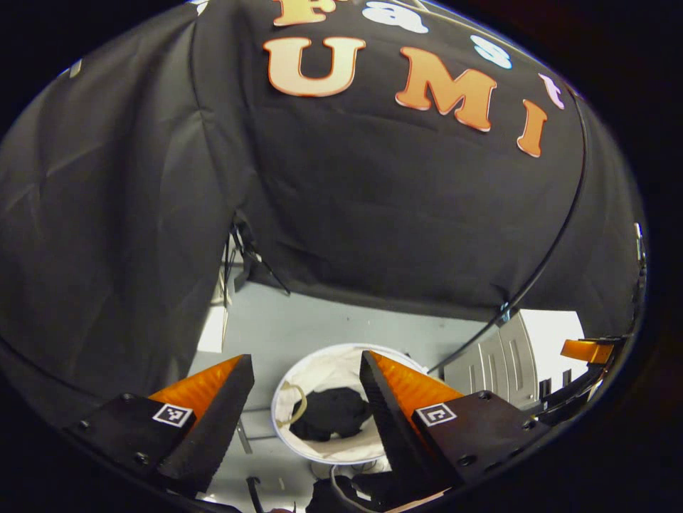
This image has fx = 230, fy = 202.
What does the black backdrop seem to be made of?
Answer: fabric
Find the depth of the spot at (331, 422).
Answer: 69 centimeters
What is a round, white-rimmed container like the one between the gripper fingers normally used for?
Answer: It is normally used for holding things such as laundry.
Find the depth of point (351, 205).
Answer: 79 centimeters
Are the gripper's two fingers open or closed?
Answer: open
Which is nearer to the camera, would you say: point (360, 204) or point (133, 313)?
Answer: point (133, 313)
